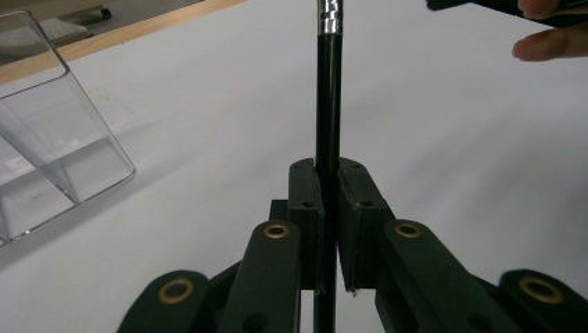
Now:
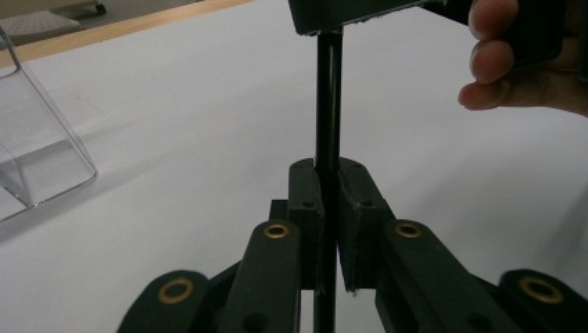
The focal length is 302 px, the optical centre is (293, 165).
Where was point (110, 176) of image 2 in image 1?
[148, 172]
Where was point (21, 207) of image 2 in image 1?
[70, 204]
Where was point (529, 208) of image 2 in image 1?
[567, 184]
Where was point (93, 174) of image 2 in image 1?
[132, 170]
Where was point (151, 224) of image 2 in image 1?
[194, 215]
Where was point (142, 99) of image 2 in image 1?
[169, 96]
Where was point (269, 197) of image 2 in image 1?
hidden
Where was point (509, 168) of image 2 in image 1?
[543, 145]
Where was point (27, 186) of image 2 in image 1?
[73, 184]
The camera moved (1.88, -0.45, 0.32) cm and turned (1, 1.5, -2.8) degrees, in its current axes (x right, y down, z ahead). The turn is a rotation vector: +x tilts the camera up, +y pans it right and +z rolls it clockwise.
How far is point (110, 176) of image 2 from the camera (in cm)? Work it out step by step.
Match in image 1: (148, 172)
Lens distortion: small
Without the rotation = (148, 172) rotated by (-1, -1.5, 2.8) degrees = (138, 170)
Shift in x = 138 − 110 = 28 px
Pixels from centre = 138 − 293 = -155 px
Depth = (focal length × move right − pixels from centre × move ahead) ÷ shift = (302 × 1.88 − (-155) × 0.32) ÷ 28 = (567.76 − (-49.6)) ÷ 28 = 617.36 ÷ 28 = 22.0 cm
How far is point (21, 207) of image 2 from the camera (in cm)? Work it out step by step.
Match in image 1: (70, 204)
Lens distortion: small
Without the rotation = (70, 204) rotated by (-1, -1.5, 2.8) degrees = (55, 199)
Shift in x = 55 − 21 = 34 px
Pixels from centre = 55 − 293 = -238 px
Depth = (focal length × move right − pixels from centre × move ahead) ÷ shift = (302 × 1.88 − (-238) × 0.32) ÷ 34 = (567.76 − (-76.16)) ÷ 34 = 643.92 ÷ 34 = 18.9 cm
